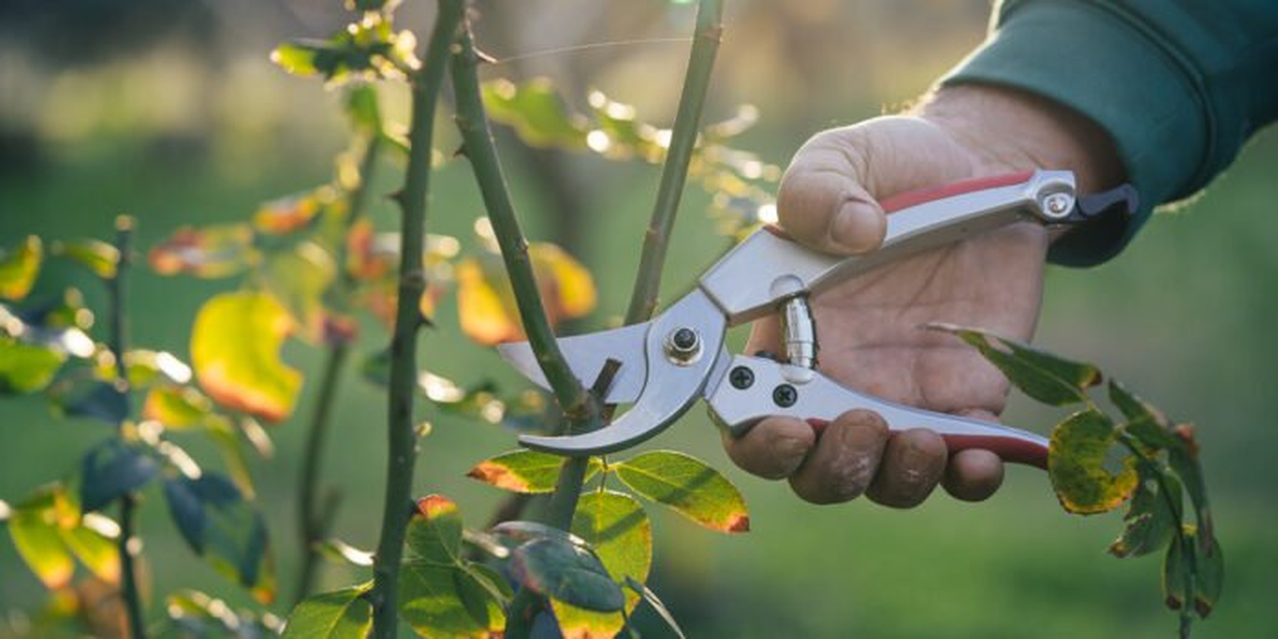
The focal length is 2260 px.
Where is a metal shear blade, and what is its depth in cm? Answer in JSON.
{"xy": [652, 377], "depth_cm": 68.1}
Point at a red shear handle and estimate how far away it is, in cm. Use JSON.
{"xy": [836, 399], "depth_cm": 71.4}
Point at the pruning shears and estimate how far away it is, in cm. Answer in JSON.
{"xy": [784, 292], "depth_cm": 72.3}
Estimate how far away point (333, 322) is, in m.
0.823
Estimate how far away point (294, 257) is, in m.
0.818
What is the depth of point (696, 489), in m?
0.618
